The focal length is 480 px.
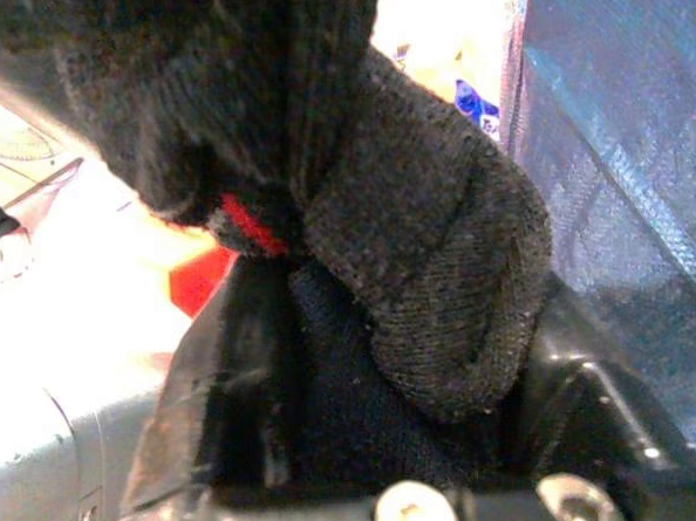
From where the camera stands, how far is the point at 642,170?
0.795ft

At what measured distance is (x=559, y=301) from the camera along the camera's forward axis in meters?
0.066

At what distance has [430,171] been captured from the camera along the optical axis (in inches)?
2.33

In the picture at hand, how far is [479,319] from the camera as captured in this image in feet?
0.206

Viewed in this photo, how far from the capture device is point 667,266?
255 mm

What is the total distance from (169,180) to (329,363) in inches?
1.32

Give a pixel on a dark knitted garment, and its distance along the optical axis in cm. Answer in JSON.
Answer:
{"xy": [436, 244], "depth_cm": 6.0}

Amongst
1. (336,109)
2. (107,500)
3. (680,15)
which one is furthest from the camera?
(107,500)

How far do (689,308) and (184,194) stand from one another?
27.4cm

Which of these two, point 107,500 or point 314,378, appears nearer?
point 314,378

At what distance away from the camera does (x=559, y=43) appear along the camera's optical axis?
0.835 feet

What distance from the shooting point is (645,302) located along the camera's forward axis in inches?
11.01

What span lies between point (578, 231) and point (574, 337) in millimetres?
283

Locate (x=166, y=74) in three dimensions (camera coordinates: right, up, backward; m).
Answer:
(-0.021, 0.022, -0.055)

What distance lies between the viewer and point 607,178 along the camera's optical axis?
0.884 feet

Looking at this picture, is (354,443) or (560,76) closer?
(354,443)

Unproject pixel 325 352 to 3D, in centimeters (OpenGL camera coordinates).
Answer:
(-0.3, -1.3, -6.9)

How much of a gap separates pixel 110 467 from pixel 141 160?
22.7 centimetres
